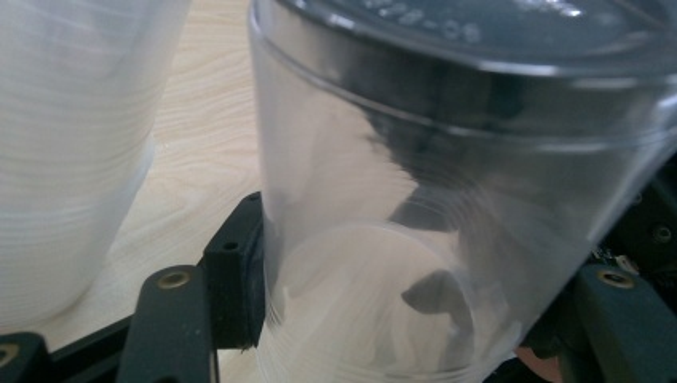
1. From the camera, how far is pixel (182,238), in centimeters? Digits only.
22.1
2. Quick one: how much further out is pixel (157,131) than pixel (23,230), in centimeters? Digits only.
14.8
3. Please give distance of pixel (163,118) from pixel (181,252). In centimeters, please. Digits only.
11.5
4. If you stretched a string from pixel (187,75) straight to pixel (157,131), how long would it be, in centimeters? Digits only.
8.5
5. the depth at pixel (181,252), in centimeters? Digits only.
21.4
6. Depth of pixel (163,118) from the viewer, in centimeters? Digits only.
26.8
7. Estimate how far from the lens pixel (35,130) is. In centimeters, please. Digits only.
8.8
